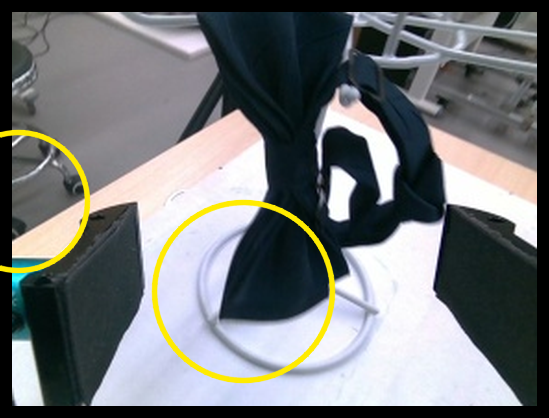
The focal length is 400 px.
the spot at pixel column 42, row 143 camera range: 1.22 metres
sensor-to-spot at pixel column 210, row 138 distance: 0.47 metres
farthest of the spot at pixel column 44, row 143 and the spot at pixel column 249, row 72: The spot at pixel column 44, row 143
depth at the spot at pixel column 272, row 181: 0.13 metres
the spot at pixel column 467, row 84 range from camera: 2.27 metres
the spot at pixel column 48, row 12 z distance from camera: 2.13 metres
